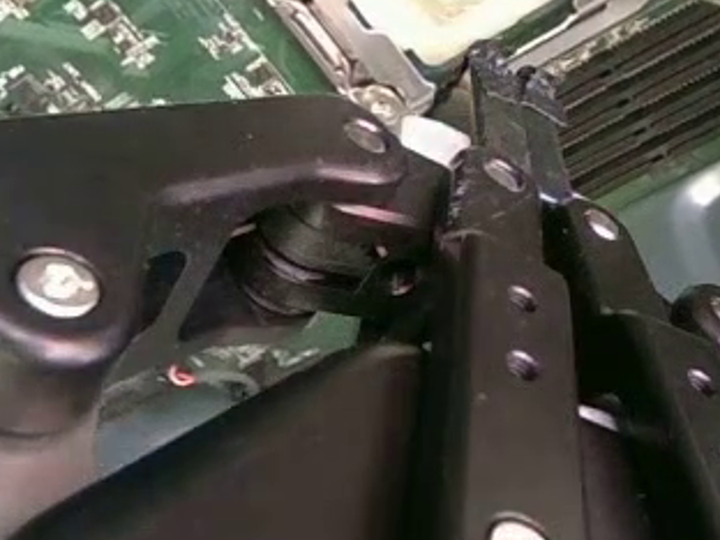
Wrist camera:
How much is the distance from the point at (455, 492) to the point at (718, 125)? (Unit: mm) Roughly is fine. Number only.
Answer:
195
Give me the depth of the point at (455, 492). (Unit: mm) Roughly is fine. Number only.
Answer:
67
Does the camera see the point at (245, 58) from a shorter distance than the point at (58, 287)? Return a boolean.
Answer:
false
what depth is the point at (61, 356) at
(Unit: mm) Roughly is fine. Number only.
Answer:
68
Give me the depth of the point at (668, 105). (Unit: mm) Roughly is fine. Number only.
Answer:
229
